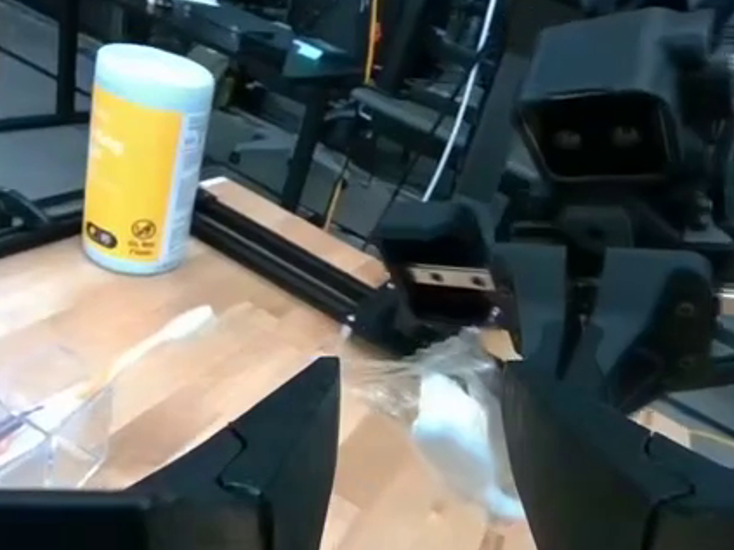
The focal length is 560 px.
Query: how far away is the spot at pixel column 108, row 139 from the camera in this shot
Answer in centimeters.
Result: 53.6 centimeters
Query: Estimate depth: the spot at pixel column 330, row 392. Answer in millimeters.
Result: 91 millimeters
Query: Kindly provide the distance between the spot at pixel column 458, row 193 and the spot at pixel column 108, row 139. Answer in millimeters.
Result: 348 millimeters
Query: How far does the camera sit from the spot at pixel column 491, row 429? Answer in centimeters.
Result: 20.4 centimeters
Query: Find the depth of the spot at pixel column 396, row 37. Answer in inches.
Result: 41.4 inches
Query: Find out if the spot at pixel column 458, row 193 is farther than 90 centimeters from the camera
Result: No
